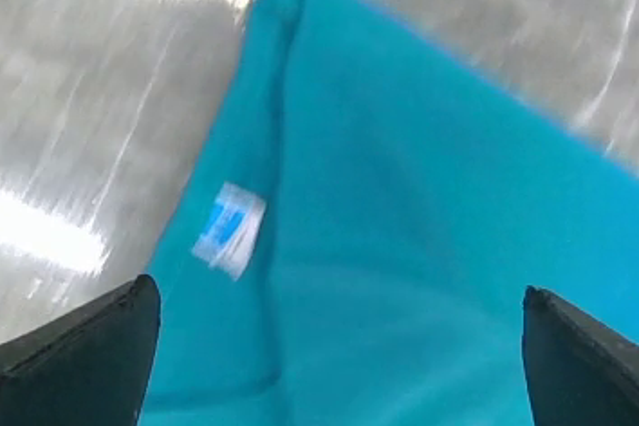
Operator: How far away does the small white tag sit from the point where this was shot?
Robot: 28cm
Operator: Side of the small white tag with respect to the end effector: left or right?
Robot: Left
